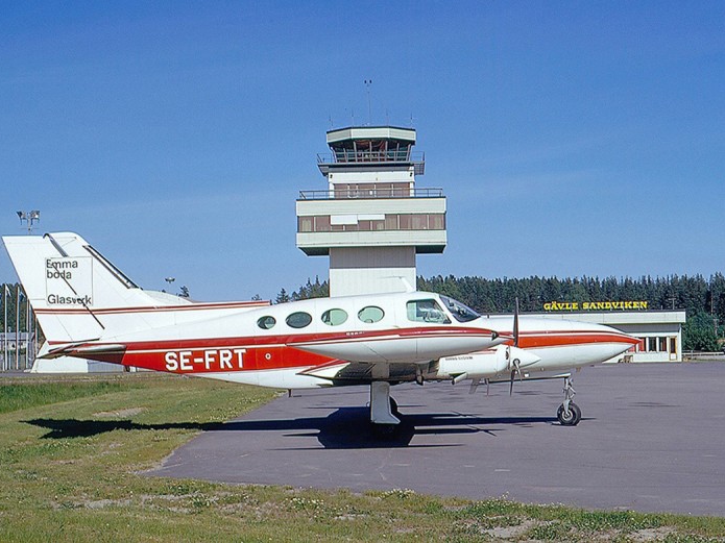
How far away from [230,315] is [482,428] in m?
6.35

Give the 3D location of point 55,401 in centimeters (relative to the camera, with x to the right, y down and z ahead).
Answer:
(-1145, 487, 3073)

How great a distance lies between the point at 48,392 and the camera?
3496cm

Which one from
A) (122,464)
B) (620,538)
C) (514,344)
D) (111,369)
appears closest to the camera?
(620,538)

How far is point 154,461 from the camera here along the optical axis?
50.2 ft

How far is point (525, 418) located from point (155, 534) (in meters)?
13.8

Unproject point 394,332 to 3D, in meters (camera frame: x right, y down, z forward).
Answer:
(0.65, 1.24, 16.61)

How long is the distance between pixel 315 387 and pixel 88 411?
10.1 m

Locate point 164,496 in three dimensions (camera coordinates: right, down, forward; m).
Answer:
(-2.76, 3.14, 11.48)

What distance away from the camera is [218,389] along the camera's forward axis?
36.9 meters

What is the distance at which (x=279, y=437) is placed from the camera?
60.2 feet

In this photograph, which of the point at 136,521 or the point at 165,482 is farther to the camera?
the point at 165,482

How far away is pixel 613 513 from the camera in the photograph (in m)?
9.85

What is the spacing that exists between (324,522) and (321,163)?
5354 cm

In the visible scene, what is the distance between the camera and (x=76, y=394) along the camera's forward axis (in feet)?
112

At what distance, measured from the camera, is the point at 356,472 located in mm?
13742

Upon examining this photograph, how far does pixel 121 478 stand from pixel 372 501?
4.49m

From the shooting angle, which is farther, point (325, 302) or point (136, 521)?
point (325, 302)

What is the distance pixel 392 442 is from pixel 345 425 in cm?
315

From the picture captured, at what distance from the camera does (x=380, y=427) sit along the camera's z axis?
56.9ft

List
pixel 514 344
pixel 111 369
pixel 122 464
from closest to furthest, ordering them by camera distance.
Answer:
pixel 122 464
pixel 514 344
pixel 111 369

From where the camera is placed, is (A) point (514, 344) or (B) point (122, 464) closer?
(B) point (122, 464)

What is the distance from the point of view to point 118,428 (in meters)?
20.4
